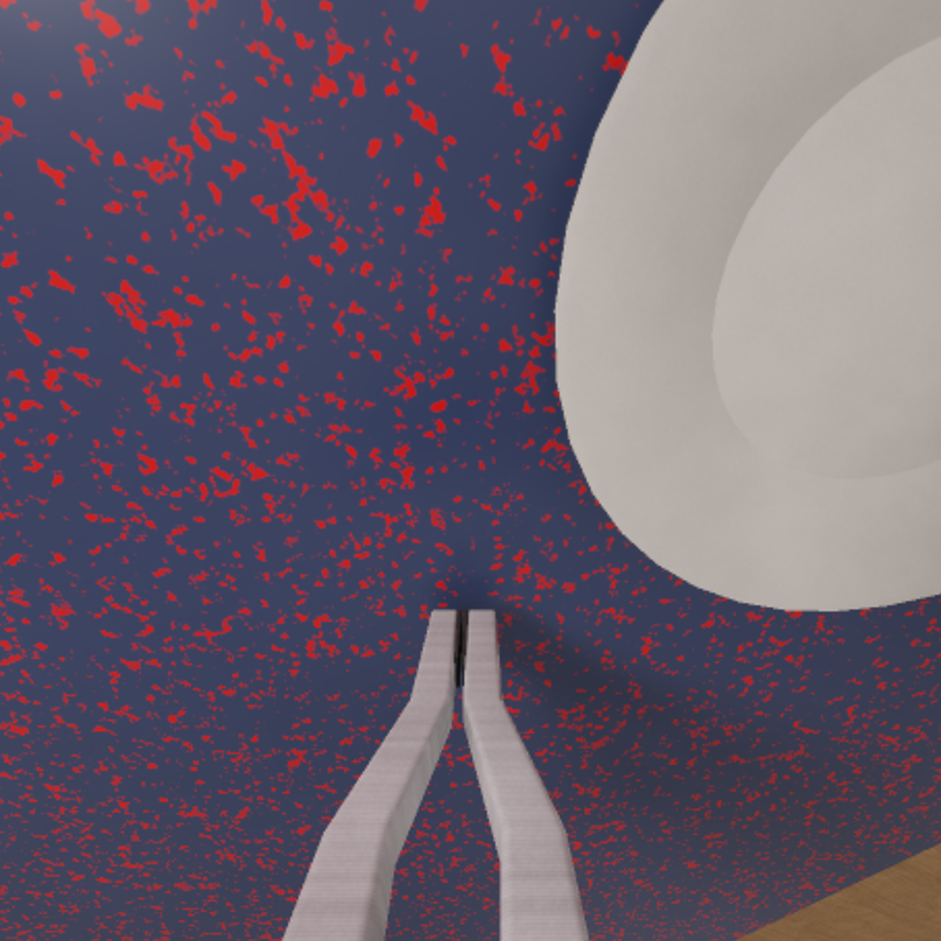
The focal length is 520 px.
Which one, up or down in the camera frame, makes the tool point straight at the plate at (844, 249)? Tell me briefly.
Shift up, then it points at the plate at (844, 249).
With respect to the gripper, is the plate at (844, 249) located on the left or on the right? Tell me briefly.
Easy: right.
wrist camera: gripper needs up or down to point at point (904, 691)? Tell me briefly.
Down, toward point (904, 691).
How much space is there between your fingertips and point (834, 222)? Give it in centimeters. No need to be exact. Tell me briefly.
Looks like 14 cm.
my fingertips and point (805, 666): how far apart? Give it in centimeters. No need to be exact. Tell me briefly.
Close to 13 cm.
